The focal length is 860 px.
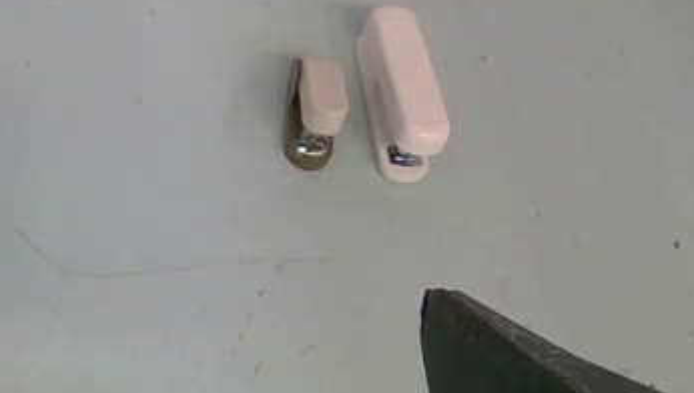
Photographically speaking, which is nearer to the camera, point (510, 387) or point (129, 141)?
point (510, 387)

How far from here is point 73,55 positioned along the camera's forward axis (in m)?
0.488

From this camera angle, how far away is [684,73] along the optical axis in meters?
0.628

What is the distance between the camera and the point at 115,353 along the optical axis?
409 mm

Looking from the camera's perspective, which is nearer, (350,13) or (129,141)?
(129,141)

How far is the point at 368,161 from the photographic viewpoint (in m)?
0.513

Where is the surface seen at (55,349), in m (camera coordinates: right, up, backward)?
(-0.142, -0.075, -0.400)

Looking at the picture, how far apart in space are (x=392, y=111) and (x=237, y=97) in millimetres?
90

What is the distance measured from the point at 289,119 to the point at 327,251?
0.080 meters

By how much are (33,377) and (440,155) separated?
269mm

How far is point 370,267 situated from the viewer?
47.9 centimetres

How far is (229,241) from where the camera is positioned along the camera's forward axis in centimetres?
45.9

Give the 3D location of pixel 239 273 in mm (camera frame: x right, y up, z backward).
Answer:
(-58, -41, -452)

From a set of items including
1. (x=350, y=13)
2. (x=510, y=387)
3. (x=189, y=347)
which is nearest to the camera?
(x=510, y=387)

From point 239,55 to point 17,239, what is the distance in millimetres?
181

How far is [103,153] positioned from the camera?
46.2 cm

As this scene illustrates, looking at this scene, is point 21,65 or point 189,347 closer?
point 189,347

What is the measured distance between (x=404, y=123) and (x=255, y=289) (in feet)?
0.397

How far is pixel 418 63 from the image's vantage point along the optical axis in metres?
0.505

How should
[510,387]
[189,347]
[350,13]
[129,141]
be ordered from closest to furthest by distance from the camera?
[510,387] → [189,347] → [129,141] → [350,13]

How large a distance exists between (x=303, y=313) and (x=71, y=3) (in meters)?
0.236

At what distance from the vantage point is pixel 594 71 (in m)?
0.605

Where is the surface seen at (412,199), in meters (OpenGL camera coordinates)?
(0.034, -0.002, -0.509)
